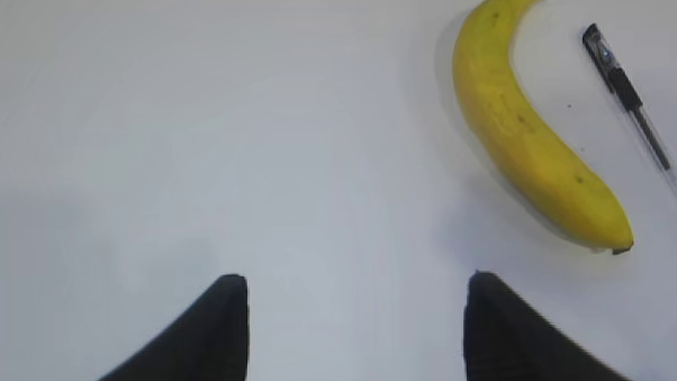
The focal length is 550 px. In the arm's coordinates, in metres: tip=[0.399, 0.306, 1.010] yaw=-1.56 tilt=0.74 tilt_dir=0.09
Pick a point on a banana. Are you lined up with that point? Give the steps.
Banana: at (535, 129)
Spot straight below the gripper: (378, 359)
Gap right in the picture ≈ 0.099 m
Gap up in the picture ≈ 0.133 m
Picture right, in the arm's axes = (cos(yaw), sin(yaw)) = (cos(-1.56), sin(-1.56)) = (0.011, -1.000)
Picture up, in the arm's axes = (-sin(yaw), cos(yaw)) = (1.000, 0.011)
Move = gap right × picture right + gap up × picture up = 0.099 × (0.011, -1.000) + 0.133 × (1.000, 0.011) = (0.134, -0.098) m
Goal = tip + move = (0.399, 0.306) + (0.134, -0.098) = (0.533, 0.208) m
Length of the move = √(0.134² + (-0.098)²) = 0.166 m
Lined up (within 0.02 m)? 0.166 ≥ 0.02, so no
